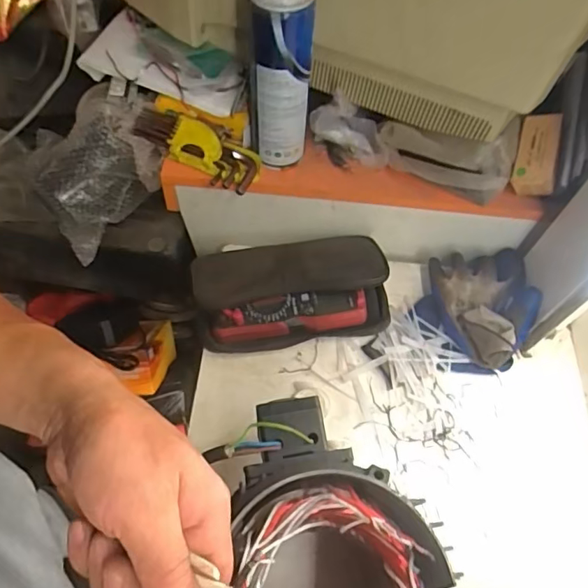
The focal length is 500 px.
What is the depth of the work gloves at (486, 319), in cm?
62.7
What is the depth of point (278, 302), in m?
0.583
